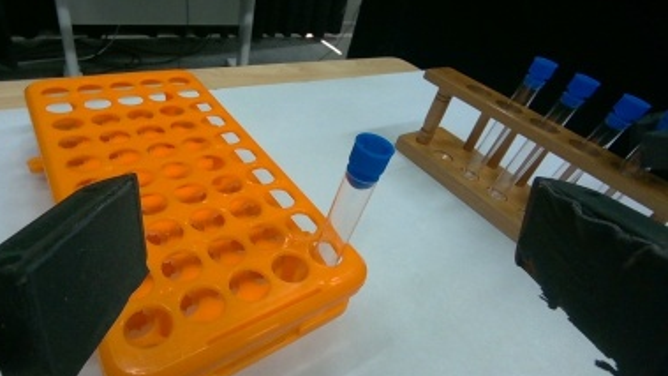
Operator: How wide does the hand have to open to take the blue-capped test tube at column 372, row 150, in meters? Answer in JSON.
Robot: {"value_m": 0.014}
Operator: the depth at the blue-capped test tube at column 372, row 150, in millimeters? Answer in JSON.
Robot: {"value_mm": 157}
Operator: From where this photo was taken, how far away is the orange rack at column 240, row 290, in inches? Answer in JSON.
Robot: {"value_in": 6.9}
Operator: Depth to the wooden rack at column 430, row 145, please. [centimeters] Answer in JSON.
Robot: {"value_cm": 37.7}
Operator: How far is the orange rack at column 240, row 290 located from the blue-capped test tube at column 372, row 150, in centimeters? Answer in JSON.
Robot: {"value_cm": 8.6}
